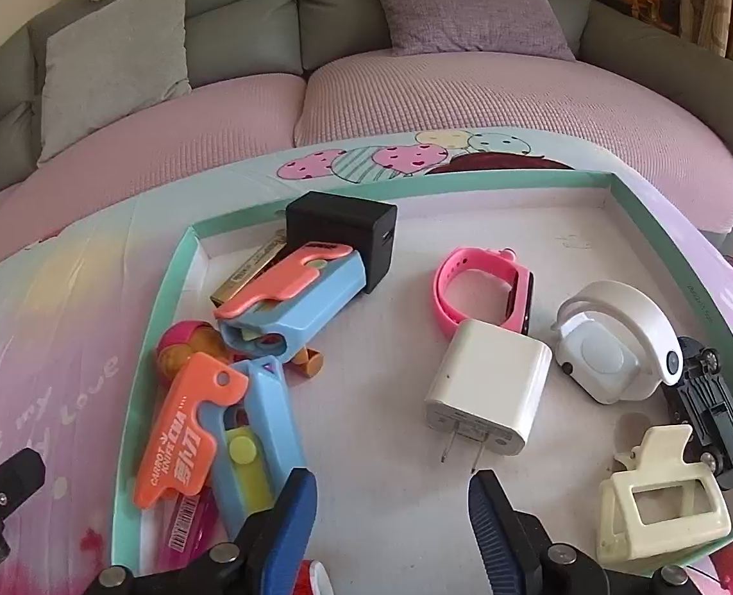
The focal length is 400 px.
Seen from the camera, pixel (185,352) lies at a depth of 15 centimeters.
The Euclidean distance from pixel (340,548) to pixel (185,352) measures 10 centimeters.
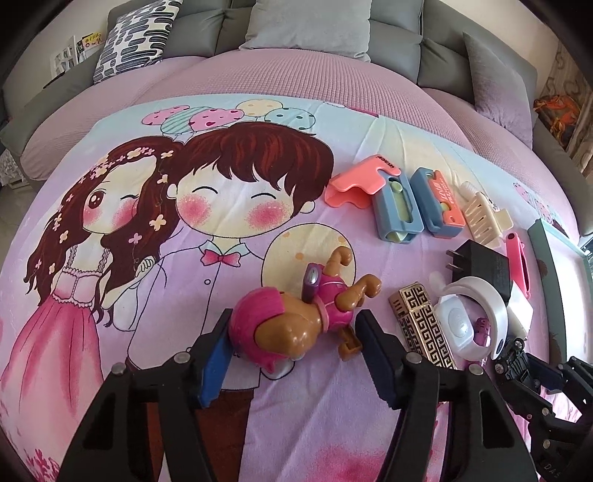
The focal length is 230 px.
Seen from the camera, pixel (251,397) lies at a depth of 10 centimeters.
The Euclidean distance from pixel (325,342) to pixel (237,66) measures 53 centimeters.
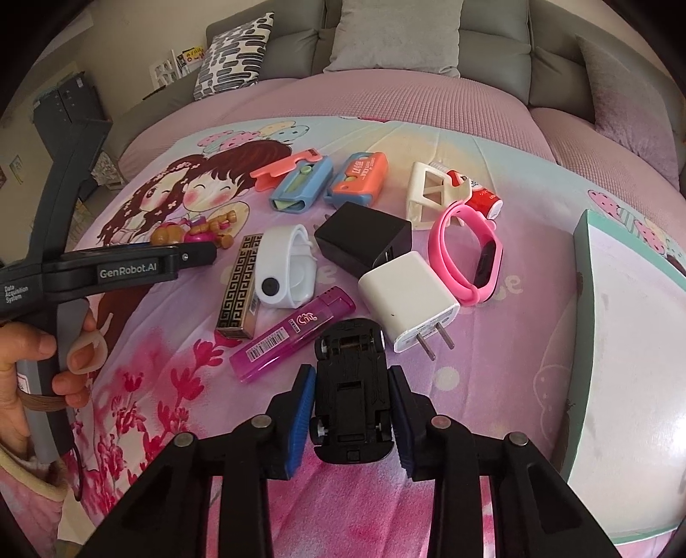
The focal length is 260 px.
Seen from the camera, pixel (369,361) lies at a depth of 11 centimeters.
The Euclidean distance from pixel (369,361) to pixel (516,234) measures 16 centimeters.
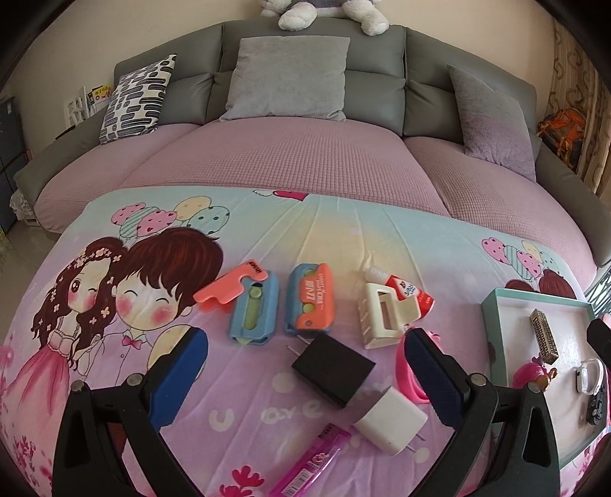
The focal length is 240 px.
Seen from the camera, pixel (403,319) lies at a depth of 19 centimeters.
The Euclidean distance from pixel (211,226) to pixel (241,281) measures 11 centimeters.
